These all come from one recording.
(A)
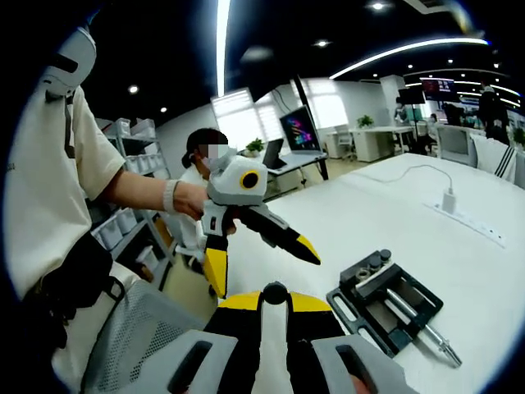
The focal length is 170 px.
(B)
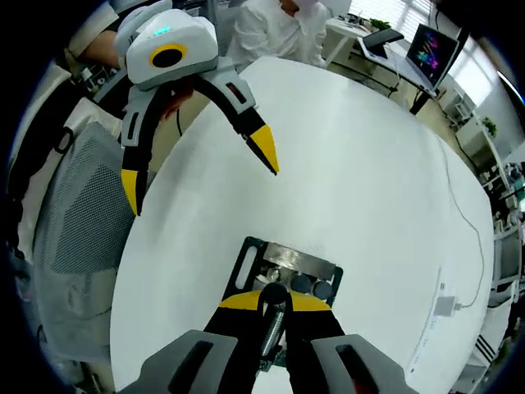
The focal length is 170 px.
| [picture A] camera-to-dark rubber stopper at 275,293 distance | 0.1 metres |
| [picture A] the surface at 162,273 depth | 1.5 metres |
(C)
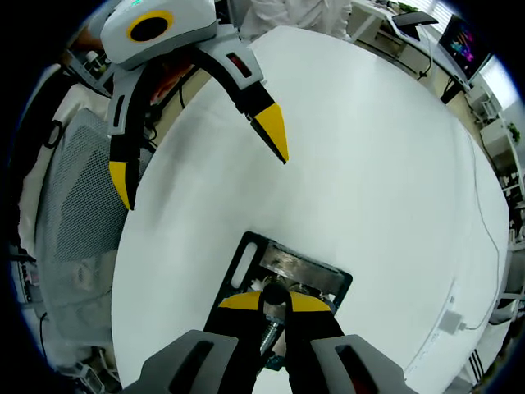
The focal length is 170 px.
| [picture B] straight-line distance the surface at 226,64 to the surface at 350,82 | 0.4 metres |
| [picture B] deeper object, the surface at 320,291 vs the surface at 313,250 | The surface at 313,250 |
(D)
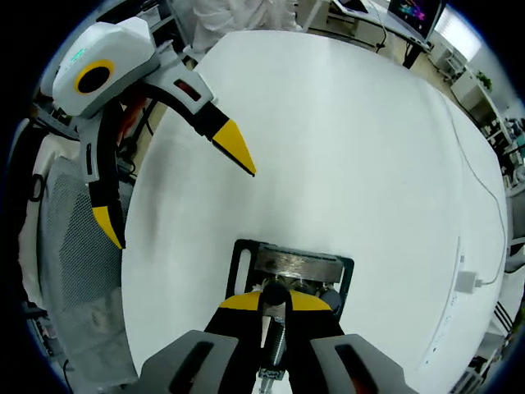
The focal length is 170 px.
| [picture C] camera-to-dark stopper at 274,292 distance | 0.1 metres |
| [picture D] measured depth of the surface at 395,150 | 0.2 metres |
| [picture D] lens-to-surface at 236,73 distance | 0.2 metres |
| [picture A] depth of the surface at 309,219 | 0.5 metres |
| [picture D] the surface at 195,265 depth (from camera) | 0.2 metres |
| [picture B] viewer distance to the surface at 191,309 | 0.2 metres |
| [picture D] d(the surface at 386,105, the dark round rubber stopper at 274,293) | 0.3 metres |
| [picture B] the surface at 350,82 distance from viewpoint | 0.4 metres |
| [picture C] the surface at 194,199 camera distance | 0.2 metres |
